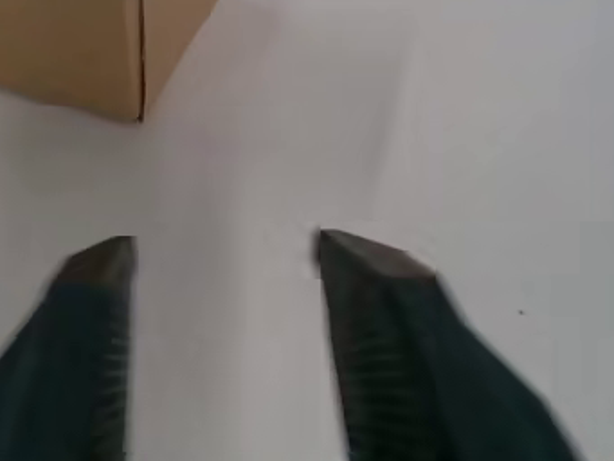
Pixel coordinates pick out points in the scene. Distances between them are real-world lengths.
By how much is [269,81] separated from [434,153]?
0.211 feet

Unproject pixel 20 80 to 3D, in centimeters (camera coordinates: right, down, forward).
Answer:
(-9.7, -5.1, 23.0)

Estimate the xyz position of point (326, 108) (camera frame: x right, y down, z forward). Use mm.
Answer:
(7, -44, 256)

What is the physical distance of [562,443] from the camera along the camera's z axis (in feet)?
0.22

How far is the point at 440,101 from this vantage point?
0.27 m

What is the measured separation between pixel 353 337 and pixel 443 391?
20mm

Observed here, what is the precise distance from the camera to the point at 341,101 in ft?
0.85

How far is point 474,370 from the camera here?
0.07m

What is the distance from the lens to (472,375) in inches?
2.72

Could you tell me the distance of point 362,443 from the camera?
0.08 m

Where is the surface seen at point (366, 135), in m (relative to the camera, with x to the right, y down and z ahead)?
(0.020, -0.033, 0.250)

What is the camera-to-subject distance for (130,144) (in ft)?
0.76

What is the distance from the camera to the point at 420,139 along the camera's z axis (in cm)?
25.4

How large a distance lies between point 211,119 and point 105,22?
5.4 centimetres

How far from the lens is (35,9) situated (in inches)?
8.10
